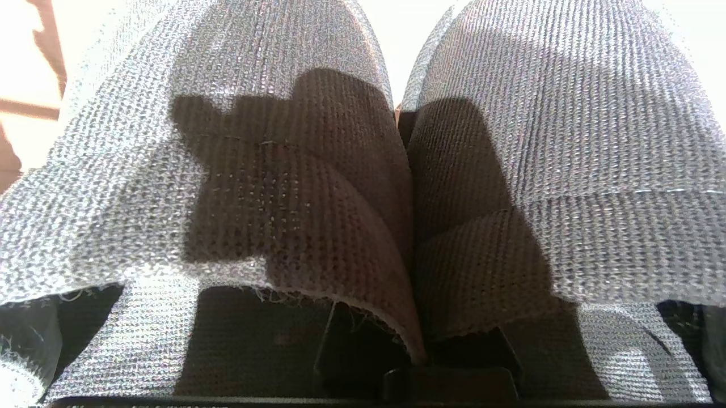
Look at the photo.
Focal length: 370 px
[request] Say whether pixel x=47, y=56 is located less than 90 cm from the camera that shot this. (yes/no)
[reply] Yes.
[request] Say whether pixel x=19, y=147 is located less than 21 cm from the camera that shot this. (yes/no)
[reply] No.
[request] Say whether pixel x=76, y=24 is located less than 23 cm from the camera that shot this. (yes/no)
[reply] No.
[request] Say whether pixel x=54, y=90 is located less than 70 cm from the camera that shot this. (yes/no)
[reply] Yes.
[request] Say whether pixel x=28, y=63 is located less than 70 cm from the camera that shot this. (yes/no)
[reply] Yes.
